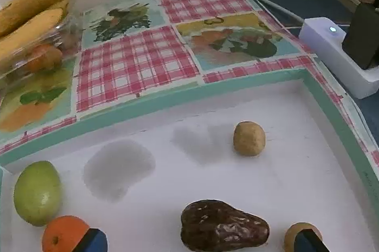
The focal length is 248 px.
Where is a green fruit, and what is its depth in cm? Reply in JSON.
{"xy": [38, 192], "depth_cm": 14.3}
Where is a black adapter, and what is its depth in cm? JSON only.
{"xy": [354, 52], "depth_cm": 20.1}
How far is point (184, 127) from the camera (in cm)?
19.7
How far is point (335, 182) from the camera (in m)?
0.172
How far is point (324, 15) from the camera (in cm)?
30.0
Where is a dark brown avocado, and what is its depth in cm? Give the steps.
Position in the image: (223, 227)
Edge pixels: (180, 226), (269, 226)
Apparent span = 269 - 180 = 89 px
Real span ≈ 5.4 cm
Depth = focal length × real span / apparent span = 248 × 5.4 / 89 = 15.0 cm
